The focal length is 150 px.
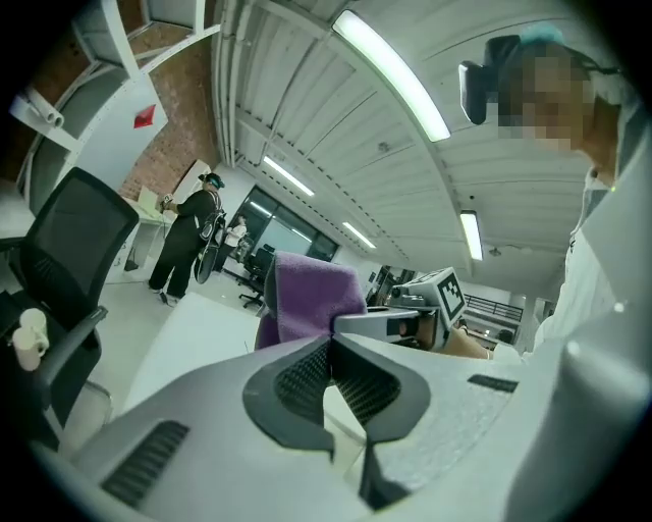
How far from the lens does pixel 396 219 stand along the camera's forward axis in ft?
10.333

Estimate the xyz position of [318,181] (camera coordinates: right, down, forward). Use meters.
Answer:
(-0.194, -1.565, 2.871)

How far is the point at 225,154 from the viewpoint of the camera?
2.908 m

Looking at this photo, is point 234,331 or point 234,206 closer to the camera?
point 234,331

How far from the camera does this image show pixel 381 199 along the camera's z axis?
2.796 meters

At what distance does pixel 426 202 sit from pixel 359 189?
1.271m

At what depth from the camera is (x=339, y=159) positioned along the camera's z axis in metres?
2.347

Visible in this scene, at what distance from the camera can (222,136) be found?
7.277 ft

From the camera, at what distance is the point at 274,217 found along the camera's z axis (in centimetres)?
457.1

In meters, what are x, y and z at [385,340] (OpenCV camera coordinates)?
(0.066, 0.091, 0.160)

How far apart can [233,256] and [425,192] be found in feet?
15.519

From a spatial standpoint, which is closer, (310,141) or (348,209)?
(310,141)

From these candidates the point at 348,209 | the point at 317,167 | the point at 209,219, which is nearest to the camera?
the point at 209,219

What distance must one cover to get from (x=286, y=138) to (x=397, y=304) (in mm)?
3216

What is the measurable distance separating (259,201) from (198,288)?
3.097 meters

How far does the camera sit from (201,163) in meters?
2.219

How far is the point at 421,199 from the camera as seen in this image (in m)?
2.233

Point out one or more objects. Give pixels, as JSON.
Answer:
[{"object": "cloth", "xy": [305, 301]}]
